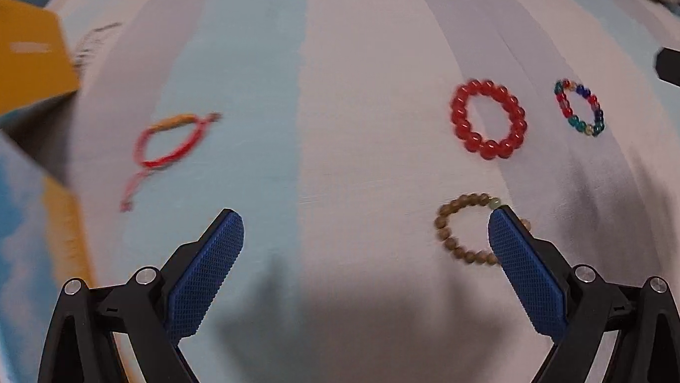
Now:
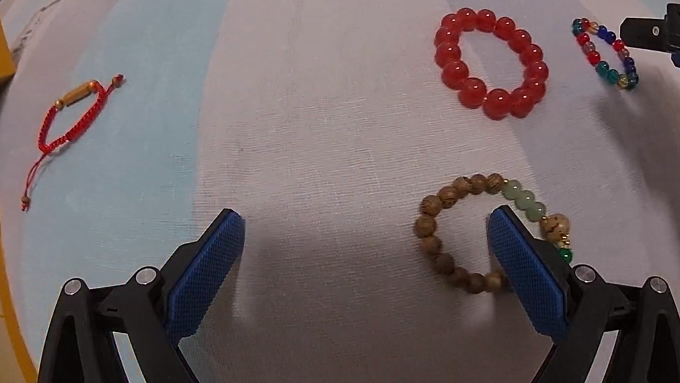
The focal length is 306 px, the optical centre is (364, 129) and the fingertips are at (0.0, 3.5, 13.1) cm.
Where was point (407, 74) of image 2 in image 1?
[430, 128]
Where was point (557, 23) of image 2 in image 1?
[543, 84]
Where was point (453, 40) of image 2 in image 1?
[462, 104]
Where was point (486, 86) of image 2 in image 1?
[482, 138]
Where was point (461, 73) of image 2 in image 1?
[466, 129]
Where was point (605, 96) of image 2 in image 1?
[573, 141]
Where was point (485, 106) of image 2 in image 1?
[480, 151]
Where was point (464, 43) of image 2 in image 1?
[470, 105]
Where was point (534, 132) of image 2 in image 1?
[513, 168]
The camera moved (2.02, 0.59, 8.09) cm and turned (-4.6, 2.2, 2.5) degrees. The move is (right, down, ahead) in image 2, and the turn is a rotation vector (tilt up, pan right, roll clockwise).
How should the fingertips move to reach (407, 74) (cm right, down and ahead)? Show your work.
Same point in image 1: (430, 128)
Lens distortion: small
With the camera's turn undone = (430, 128) rotated by (4.6, -2.2, -2.5) degrees = (417, 101)
Shift in y = 101 - 74 = 27 px
Pixels from centre = 101 - 129 = -28 px
Depth = (focal length * move down - pixels from centre * move ahead) / shift = (306 * 0.59 - (-28) * 8.09) / 27 = (180.54 - (-226.52)) / 27 = 407.06 / 27 = 15.1 cm
Right of the camera = (x - centre x) * depth / focal length = (407 - 364) * 15.1 / 306 = 2.1 cm
Down from the camera = (y - centre y) * depth / focal length = (74 - 129) * 15.1 / 306 = -2.7 cm
Offset = (right, down, depth) - fingertips = (2.1, -2.7, 15.1) - (0.0, 3.5, 13.1) = (2.1, -6.2, 2.0) cm
Between the fingers? no
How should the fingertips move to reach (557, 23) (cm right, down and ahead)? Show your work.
Same point in image 1: (543, 84)
Lens distortion: too large to triangulate
Depth ≈ 18.7 cm
Right of the camera ≈ 14.5 cm
Down from the camera ≈ -8.0 cm
Offset = (right, down, depth) - fingertips = (14.5, -8.0, 18.7) - (0.0, 3.5, 13.1) = (14.5, -11.5, 5.6) cm
Between the fingers? no
